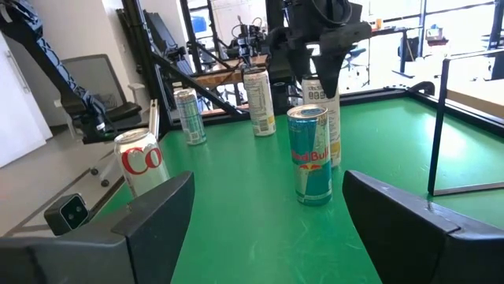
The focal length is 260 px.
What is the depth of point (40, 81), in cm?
355.9
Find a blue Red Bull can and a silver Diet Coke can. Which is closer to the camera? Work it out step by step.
Blue Red Bull can: at (309, 118), depth ≈ 31.3 cm
Silver Diet Coke can: at (137, 150), depth ≈ 37.5 cm
Compare the depths: 31.3 < 37.5
Answer: blue Red Bull can
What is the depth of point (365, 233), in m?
0.091
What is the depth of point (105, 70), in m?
2.401
